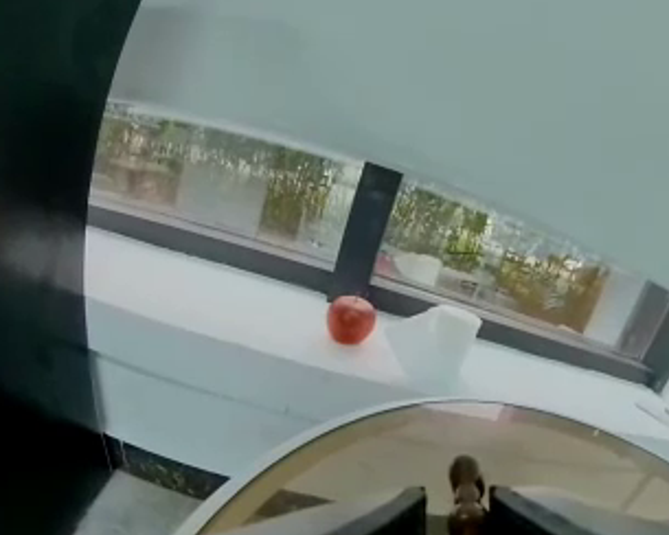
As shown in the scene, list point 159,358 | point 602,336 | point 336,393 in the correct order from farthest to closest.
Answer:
point 602,336 > point 159,358 > point 336,393

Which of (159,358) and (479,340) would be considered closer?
(159,358)

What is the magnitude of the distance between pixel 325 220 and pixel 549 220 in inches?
21.11

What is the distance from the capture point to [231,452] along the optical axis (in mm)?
528

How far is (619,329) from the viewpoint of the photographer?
2.498 ft

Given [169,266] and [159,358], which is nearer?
[159,358]

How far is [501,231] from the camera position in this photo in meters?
0.779

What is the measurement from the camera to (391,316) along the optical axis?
27.61 inches

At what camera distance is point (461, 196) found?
0.561m

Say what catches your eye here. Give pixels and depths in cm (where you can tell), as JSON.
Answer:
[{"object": "white cup", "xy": [439, 338], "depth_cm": 50.0}, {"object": "red apple", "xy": [349, 319], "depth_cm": 52.8}, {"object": "spoon", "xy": [468, 507]}]

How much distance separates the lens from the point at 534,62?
48.5 cm

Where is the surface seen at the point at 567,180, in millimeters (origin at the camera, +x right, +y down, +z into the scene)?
(409, -181, 508)

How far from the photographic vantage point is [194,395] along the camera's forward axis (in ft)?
1.678

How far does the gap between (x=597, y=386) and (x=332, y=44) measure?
0.902 metres

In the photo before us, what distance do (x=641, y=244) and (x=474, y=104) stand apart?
44.8cm

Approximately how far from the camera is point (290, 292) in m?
0.703

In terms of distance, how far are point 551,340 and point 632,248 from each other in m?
0.300

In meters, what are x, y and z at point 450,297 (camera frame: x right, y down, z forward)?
(0.279, 0.068, 0.774)
